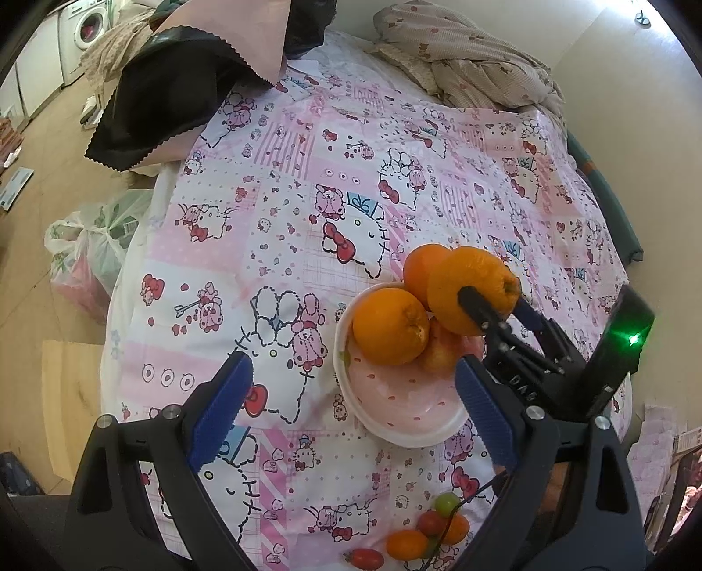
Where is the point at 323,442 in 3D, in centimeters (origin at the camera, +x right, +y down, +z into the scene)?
(-3.0, 15.9, 23.4)

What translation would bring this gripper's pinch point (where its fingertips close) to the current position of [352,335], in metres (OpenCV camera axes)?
(0.000, 0.022, 0.154)

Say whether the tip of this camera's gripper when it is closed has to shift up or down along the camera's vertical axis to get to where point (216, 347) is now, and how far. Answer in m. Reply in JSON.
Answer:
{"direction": "down", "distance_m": 0.029}

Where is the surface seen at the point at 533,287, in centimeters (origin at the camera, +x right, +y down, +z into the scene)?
(36.6, 1.1, 46.1)

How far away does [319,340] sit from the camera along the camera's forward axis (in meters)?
0.279

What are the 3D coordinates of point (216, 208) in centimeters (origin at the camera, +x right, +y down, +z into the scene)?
(-16.5, -8.8, 28.8)

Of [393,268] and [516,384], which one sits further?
[393,268]

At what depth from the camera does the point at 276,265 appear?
0.965ft

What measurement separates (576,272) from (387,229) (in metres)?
0.589

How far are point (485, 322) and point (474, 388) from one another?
0.348ft

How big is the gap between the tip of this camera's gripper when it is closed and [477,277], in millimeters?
151

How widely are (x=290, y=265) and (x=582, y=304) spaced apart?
2.427 feet

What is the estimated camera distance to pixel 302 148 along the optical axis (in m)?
0.387

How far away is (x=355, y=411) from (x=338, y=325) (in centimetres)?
9.0

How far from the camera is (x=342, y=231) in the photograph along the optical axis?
1.155ft

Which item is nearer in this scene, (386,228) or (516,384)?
(516,384)

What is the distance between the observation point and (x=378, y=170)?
435mm

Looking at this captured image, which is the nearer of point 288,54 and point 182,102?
point 182,102

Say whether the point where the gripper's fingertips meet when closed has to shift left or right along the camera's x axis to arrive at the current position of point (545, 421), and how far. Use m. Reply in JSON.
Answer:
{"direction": "right", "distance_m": 0.058}

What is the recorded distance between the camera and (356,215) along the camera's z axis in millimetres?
374

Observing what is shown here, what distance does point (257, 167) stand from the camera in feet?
1.091

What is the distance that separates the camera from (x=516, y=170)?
62.7 centimetres

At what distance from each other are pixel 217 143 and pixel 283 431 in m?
0.368

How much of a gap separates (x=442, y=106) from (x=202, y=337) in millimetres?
878

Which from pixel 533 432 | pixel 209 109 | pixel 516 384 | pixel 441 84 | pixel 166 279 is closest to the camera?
pixel 533 432

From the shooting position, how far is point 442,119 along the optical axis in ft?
2.172

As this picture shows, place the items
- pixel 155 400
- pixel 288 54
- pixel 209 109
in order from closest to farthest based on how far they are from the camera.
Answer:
1. pixel 155 400
2. pixel 209 109
3. pixel 288 54
